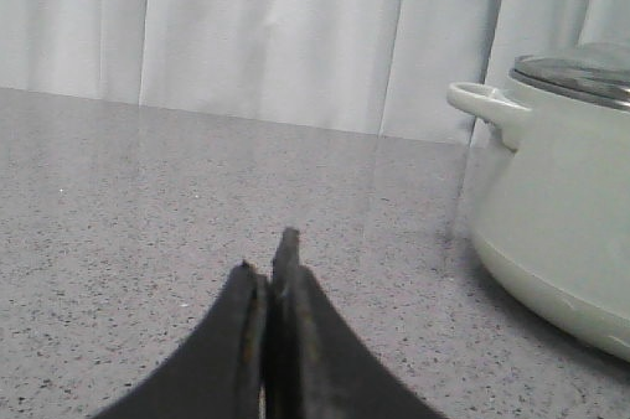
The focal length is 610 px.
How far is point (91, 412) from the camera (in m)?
0.24
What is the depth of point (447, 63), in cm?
75.7
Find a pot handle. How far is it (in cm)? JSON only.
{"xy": [479, 99], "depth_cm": 34.7}
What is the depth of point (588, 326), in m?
0.31
